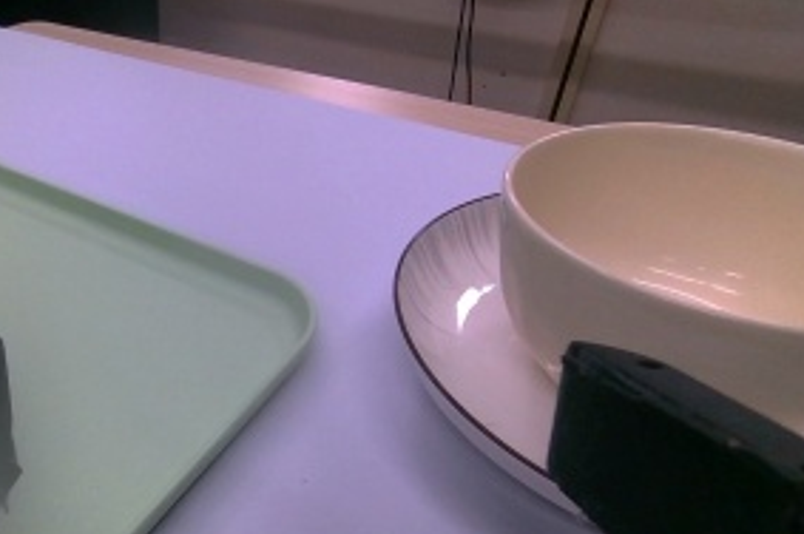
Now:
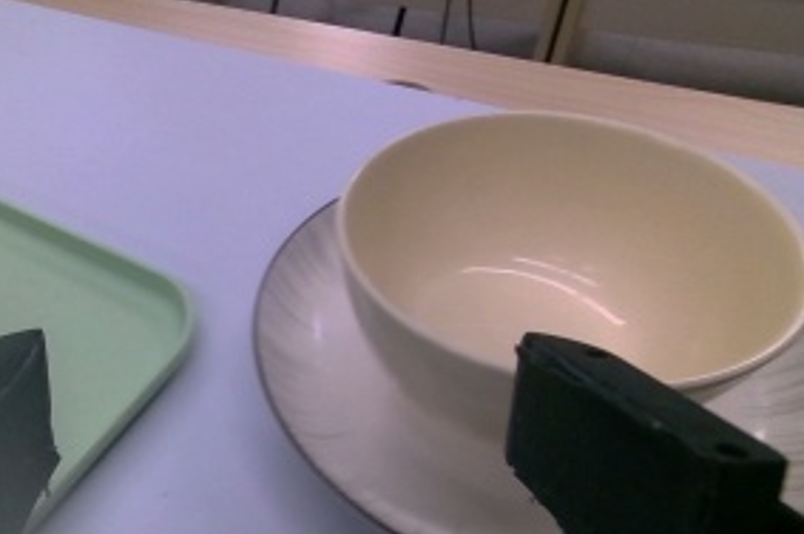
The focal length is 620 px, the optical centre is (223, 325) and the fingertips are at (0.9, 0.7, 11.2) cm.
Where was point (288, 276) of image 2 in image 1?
[414, 275]
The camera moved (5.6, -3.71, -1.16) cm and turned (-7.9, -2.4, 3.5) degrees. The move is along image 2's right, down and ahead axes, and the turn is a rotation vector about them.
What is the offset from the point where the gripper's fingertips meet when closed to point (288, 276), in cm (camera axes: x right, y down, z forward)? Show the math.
In image 1: (414, 275)
Lens distortion: small
With the camera's turn undone = (414, 275) rotated by (7.9, 2.4, -3.5) degrees = (441, 173)
Disparity in x = 441 - 288 = 153 px
Pixels from centre = 441 - 223 = 218 px
Depth = (focal length × move right - pixels from centre × move ahead) / disparity = (620 × 5.6 - 218 × (-1.16)) / 153 = (3472 - (-252.88)) / 153 = 3724.88 / 153 = 24.3 cm
Right of the camera = (x - centre x) × depth / focal length = (288 - 223) × 24.3 / 620 = 2.5 cm
Down from the camera = (y - centre y) × depth / focal length = (276 - 325) × 24.3 / 620 = -1.9 cm
Offset = (right, down, depth) - fingertips = (2.5, -1.9, 24.3) - (0.9, 0.7, 11.2) = (1.6, -2.6, 13.1) cm
Between the fingers? no
